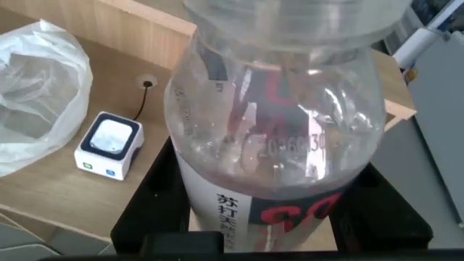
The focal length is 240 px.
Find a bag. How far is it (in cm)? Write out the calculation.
Pixel: (46, 73)
Edges: (46, 22), (46, 155)
Apparent size = 155 - 22 = 133 px
Actual size ≈ 27.7 cm
Depth = focal length × actual size / apparent size = 240 × 27.7 / 133 = 50.0 cm
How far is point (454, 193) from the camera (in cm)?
160.7
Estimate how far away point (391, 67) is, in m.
0.495
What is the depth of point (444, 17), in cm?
210.1
